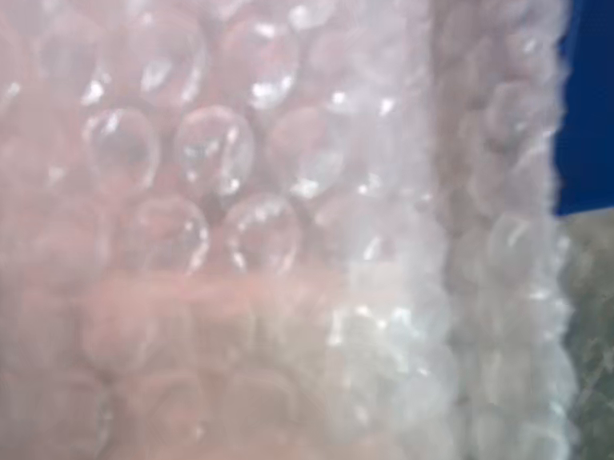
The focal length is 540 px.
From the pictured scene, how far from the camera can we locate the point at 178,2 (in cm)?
6.4

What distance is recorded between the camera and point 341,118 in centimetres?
6.8

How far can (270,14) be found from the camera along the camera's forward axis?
0.067 meters

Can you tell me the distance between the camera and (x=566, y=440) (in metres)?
0.201

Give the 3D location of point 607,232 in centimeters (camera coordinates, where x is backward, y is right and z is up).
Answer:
(-22.3, 12.1, -0.2)

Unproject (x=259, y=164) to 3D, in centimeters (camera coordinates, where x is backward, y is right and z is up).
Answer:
(-6.6, -0.6, 0.7)

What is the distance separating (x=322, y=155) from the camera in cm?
6.7

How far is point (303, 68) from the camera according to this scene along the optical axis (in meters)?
0.067

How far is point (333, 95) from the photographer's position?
68 millimetres

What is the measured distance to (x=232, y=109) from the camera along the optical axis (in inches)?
2.57

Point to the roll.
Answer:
(238, 303)
